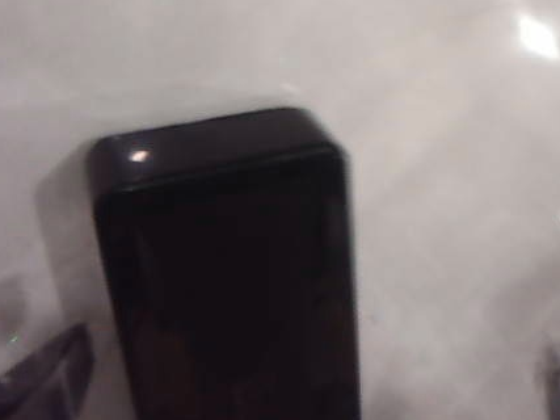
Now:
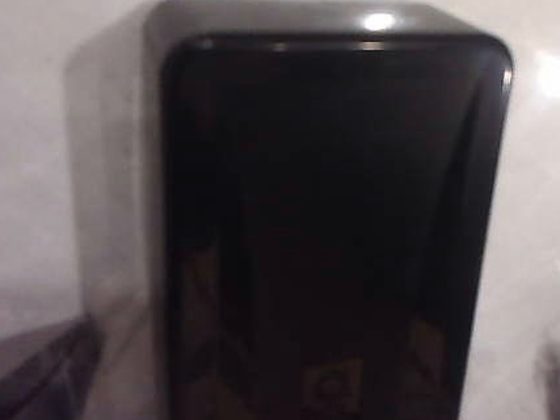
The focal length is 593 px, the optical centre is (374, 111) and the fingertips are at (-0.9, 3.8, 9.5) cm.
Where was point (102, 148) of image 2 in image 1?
[70, 245]
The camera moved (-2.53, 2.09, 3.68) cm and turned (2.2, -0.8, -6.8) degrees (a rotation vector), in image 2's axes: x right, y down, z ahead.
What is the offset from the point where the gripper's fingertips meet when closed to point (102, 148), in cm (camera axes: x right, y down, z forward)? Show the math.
Match in image 1: (70, 245)
Lens distortion: small
Without the rotation = (70, 245) rotated by (-2.2, 0.8, 6.8) degrees = (63, 231)
Disparity in y = 231 − 148 = 83 px
Pixels from centre = 231 − 111 = 120 px
Depth = (focal length × move down − pixels from centre × move ahead) ÷ disparity = (593 × 2.09 − 120 × 3.68) ÷ 83 = (1239.37 − 441.6) ÷ 83 = 797.77 ÷ 83 = 9.6 cm
Right of the camera = (x − centre x) × depth ÷ focal length = (102 − 374) × 9.6 ÷ 593 = -4.4 cm
Down from the camera = (y − centre y) × depth ÷ focal length = (148 − 111) × 9.6 ÷ 593 = 0.6 cm
From the fingertips = (right, down, depth) − fingertips = (-4.4, 0.6, 9.6) − (-0.9, 3.8, 9.5) = (-3.5, -3.2, 0.1) cm
If I closed now, would that point be between the fingertips? no
